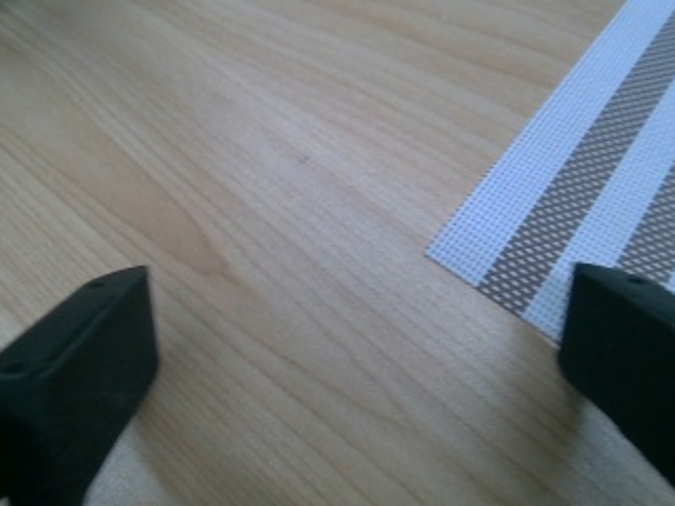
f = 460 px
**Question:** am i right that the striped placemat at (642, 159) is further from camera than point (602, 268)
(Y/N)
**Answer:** Y.

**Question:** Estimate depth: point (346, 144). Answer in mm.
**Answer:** 126 mm.

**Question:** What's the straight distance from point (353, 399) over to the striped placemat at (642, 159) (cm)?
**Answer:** 10.3 cm.

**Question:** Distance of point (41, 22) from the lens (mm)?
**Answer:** 146 mm.

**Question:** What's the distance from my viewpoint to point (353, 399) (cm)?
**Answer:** 9.5 cm.

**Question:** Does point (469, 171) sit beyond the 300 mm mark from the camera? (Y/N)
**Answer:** N.

